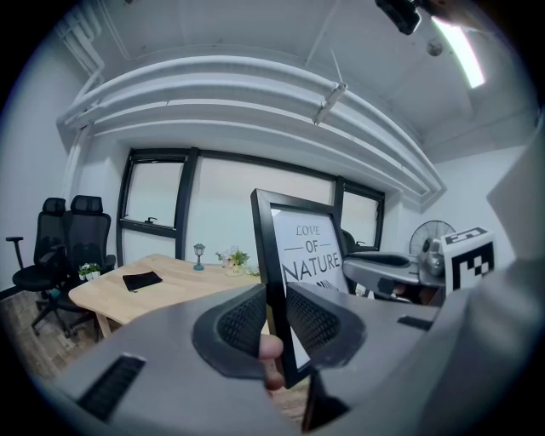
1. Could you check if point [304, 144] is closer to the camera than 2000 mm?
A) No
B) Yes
B)
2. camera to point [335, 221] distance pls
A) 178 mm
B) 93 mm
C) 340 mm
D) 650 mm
A)
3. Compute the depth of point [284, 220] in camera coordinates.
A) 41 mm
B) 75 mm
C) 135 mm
C)
